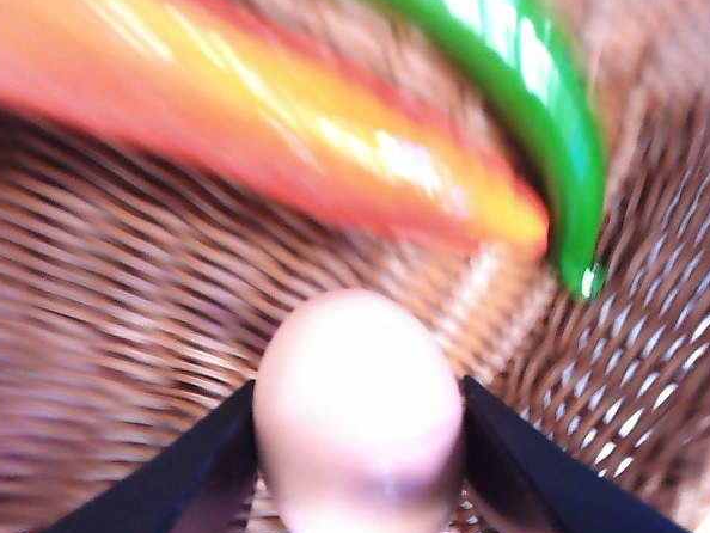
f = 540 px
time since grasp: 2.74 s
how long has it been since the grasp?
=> it's been 2.74 s since the grasp.
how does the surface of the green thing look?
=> it's smooth and glossy with bright white highlights.
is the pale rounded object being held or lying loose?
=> held between the gripper's fingers
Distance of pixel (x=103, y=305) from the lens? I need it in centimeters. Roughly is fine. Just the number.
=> 16
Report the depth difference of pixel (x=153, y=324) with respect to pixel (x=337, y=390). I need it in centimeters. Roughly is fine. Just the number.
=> 8
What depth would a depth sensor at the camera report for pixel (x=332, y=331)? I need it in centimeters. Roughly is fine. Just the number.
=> 9
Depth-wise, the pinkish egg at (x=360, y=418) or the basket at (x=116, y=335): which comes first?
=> pinkish egg
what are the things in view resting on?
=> a brown woven surface
